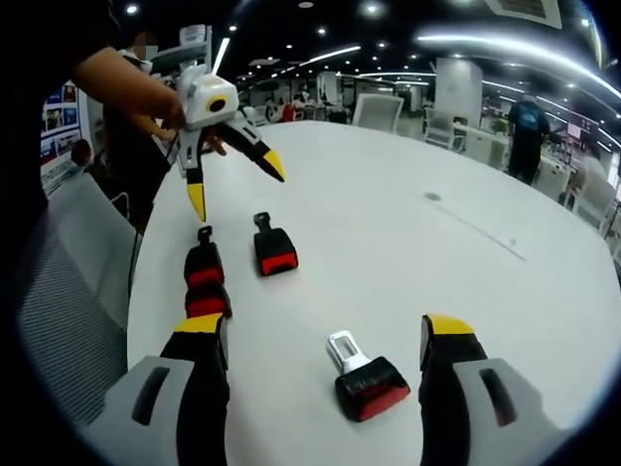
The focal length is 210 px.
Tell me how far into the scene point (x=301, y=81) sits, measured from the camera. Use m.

~5.559 m

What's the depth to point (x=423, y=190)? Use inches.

~18.3 in

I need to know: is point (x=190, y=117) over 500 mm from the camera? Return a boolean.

false

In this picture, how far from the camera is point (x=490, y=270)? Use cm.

~23.4 cm

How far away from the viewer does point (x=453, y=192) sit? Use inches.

~17.7 in

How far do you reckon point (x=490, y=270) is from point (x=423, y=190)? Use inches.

~11.3 in

